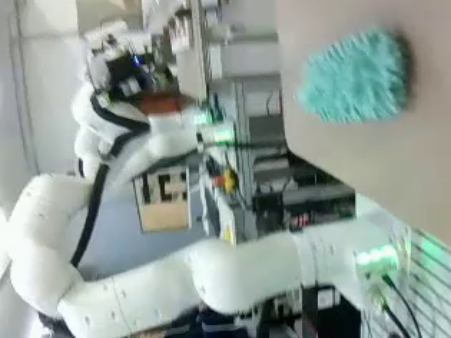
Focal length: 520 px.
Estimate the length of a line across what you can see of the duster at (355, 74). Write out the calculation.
Actual span ≈ 12.2 cm
Edges: (355, 33), (355, 122)
Span in pixels = 122 − 33 = 89 px
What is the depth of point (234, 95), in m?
2.33
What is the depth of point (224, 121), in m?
2.50
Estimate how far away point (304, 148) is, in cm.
99.8
